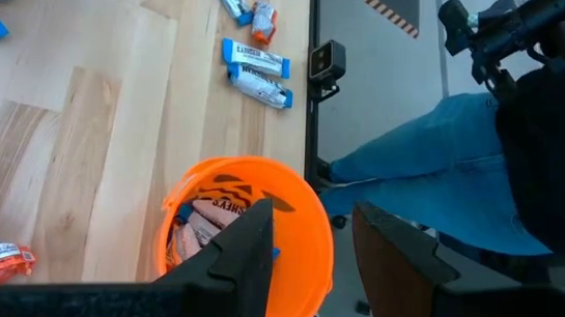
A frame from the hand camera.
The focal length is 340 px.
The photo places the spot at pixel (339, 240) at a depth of 146.6 centimeters.
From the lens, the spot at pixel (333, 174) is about 130.5 centimeters away.
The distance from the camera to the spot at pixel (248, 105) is 41.5 centimeters.
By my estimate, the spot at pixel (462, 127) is 76.4 centimeters from the camera.
